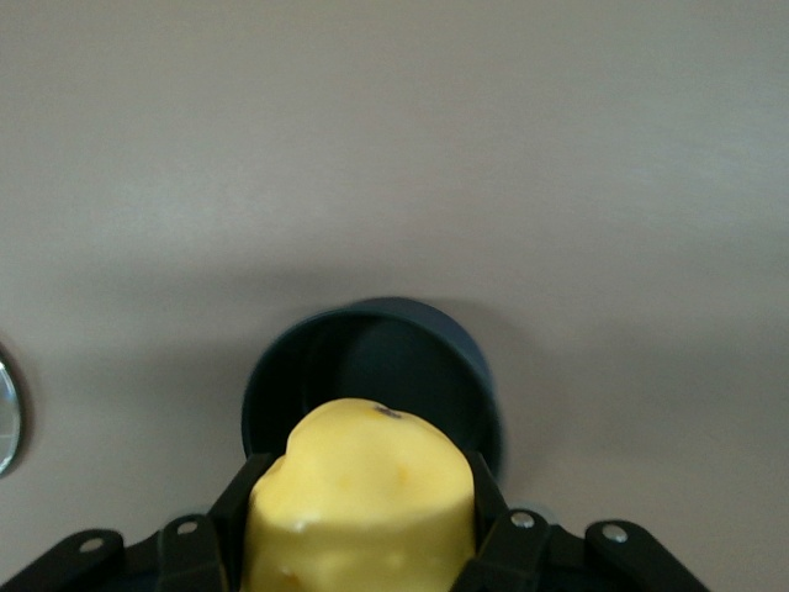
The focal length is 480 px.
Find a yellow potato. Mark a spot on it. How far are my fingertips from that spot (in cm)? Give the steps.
Where the fingertips would meet: at (365, 471), depth ~ 16.4 cm
Yellow potato: at (364, 495), depth ~ 12.0 cm
Forward = object depth - fingertip depth = 12.0 - 16.4 = -4.4 cm
Right of the fingertips ~ 0.3 cm
Down from the fingertips ~ -1.0 cm
Total distance = sqrt(forward**2 + right**2 + down**2) = sqrt((-4.4)**2 + 0.3**2 + (-1.0)**2) = 4.5 cm
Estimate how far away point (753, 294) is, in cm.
31.6
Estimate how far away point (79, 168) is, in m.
0.407
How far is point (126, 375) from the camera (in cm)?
42.6
